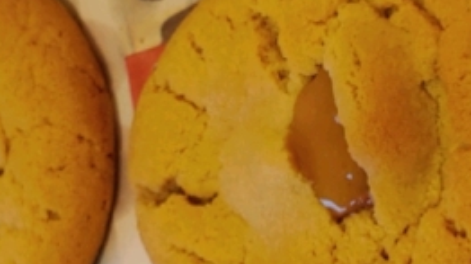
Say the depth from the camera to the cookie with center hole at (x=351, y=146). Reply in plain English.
Estimated at 25.3 centimeters.

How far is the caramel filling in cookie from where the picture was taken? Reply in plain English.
Roughly 25.6 centimeters from the viewpoint.

